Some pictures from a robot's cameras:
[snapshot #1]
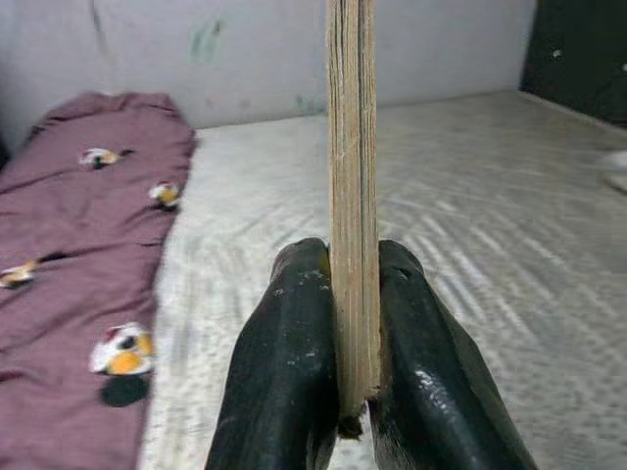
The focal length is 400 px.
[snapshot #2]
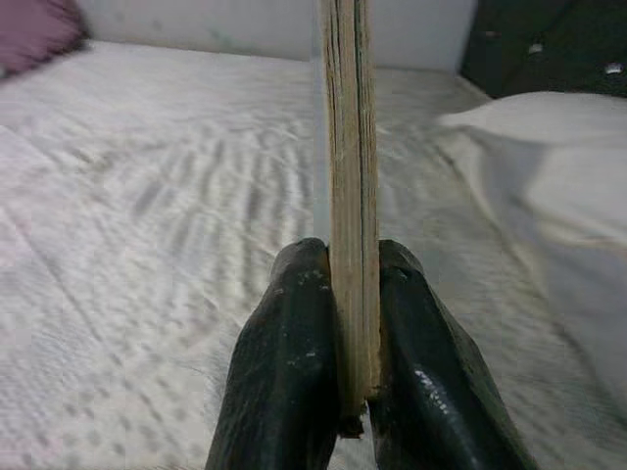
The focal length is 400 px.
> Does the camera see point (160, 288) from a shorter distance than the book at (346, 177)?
no
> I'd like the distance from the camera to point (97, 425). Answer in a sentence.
Looking through the camera, point (97, 425) is about 11.3 in away.
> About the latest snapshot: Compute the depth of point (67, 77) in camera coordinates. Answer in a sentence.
The camera sees point (67, 77) at a depth of 37.3 in.
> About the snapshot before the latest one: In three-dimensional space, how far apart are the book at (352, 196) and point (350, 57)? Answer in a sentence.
The direct distance between the book at (352, 196) and point (350, 57) works out to 1.1 in.
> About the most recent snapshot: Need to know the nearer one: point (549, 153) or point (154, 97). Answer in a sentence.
Comparing how far point (549, 153) and point (154, 97) are from the camera, the nearer is point (549, 153).
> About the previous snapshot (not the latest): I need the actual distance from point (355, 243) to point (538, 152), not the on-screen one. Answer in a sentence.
The distance of point (355, 243) from point (538, 152) is about 44.3 in.
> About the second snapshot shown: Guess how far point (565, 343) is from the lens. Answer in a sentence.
Point (565, 343) appears at a camera distance of 15.7 in.
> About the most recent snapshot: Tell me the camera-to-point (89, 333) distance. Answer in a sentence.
The depth of point (89, 333) is 13.9 in.
